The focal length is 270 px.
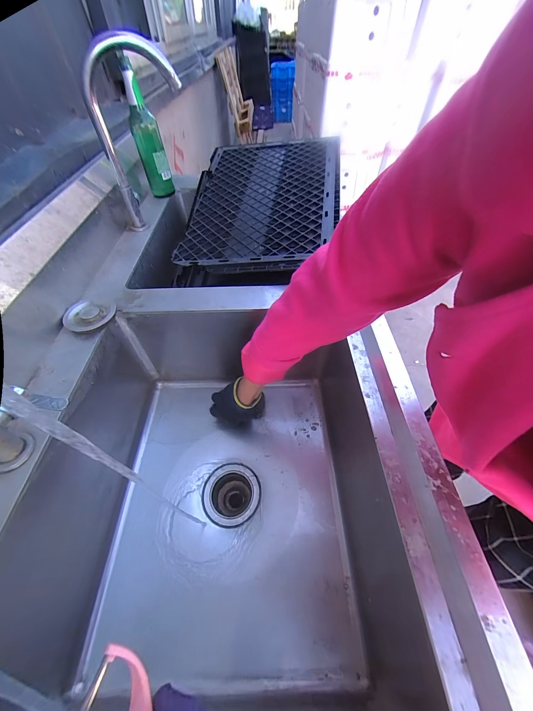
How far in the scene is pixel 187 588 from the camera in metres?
0.427

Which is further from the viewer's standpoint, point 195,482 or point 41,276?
point 195,482

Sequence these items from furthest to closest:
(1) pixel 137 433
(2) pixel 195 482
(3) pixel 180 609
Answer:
(1) pixel 137 433, (2) pixel 195 482, (3) pixel 180 609

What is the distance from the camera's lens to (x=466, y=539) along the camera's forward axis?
10.31 inches

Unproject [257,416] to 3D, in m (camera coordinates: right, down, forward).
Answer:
(-0.020, 0.140, 0.610)

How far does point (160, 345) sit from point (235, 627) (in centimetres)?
49.0

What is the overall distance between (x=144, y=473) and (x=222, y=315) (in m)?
0.353

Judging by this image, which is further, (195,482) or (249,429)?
(249,429)

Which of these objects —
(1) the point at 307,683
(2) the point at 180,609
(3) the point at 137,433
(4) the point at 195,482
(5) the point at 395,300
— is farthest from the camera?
(3) the point at 137,433

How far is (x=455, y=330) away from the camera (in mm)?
168

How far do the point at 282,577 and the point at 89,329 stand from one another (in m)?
0.521

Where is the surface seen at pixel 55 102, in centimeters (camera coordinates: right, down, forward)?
(-45.7, -54.8, 57.7)

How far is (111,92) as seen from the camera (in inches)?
29.68

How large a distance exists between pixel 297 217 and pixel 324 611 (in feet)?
2.365

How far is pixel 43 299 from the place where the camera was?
1.421ft

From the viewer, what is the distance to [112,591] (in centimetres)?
41.8

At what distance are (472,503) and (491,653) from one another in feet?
1.857

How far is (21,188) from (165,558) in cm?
64.4

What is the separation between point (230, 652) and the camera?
0.378 metres

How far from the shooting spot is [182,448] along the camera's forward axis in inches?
22.44

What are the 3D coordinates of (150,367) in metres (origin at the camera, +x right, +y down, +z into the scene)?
(-0.269, 0.027, 0.616)

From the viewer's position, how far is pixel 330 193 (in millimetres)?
624

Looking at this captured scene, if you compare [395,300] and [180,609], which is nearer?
[395,300]
